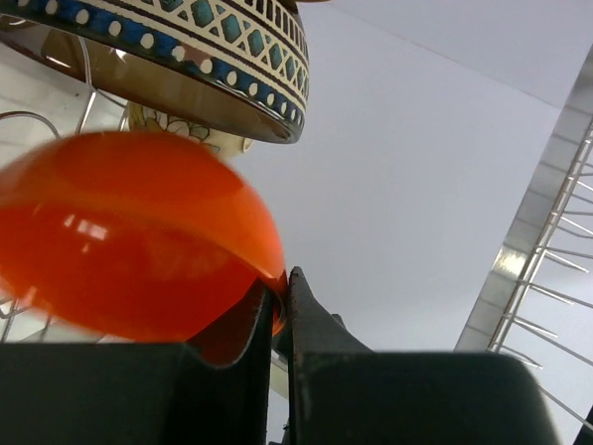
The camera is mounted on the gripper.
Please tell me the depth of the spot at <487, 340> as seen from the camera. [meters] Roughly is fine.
That's 0.33 m.

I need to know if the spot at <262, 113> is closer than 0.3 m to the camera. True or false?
true

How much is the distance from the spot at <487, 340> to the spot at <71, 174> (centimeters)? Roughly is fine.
My estimate is 34 cm.

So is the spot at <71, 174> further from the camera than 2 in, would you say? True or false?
true

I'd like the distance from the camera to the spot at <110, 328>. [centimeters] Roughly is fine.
17 cm.

